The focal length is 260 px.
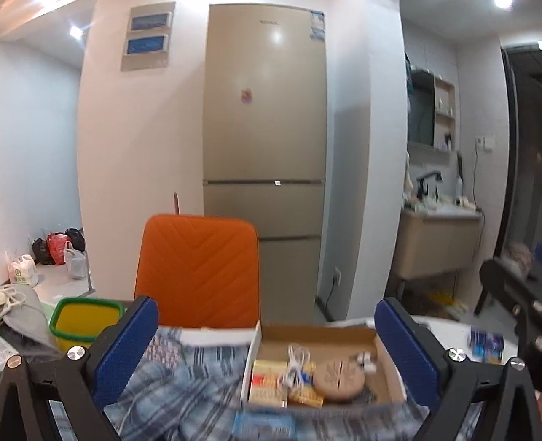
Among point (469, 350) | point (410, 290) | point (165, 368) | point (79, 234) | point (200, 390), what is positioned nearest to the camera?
point (200, 390)

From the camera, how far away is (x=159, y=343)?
1.304 ft

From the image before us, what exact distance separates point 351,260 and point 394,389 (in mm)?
1097

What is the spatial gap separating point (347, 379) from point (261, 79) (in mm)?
1020

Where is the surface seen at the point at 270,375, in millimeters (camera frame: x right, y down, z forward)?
(0, 236, 346)

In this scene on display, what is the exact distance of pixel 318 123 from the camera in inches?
39.98

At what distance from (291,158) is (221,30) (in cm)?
63.3

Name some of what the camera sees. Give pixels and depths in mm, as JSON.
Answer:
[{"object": "blue checked cloth", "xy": [190, 410], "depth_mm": 279}, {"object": "cardboard box", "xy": [390, 380], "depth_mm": 331}, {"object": "yellow tub", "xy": [85, 321], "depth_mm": 356}, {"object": "small blue packet", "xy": [264, 427], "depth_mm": 249}]

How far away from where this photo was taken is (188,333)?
18.32 inches

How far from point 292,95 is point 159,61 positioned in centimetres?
92.6

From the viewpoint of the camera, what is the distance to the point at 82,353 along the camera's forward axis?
0.060 metres

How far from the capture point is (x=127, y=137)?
1.340 metres

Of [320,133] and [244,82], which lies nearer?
[244,82]

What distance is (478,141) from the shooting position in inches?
58.93

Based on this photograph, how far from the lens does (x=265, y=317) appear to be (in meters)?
1.209

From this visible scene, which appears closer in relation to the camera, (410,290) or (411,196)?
(411,196)

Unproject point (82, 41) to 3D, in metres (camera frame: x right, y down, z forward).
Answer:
(-1.976, -1.906, 1.689)

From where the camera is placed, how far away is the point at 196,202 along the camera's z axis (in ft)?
4.982
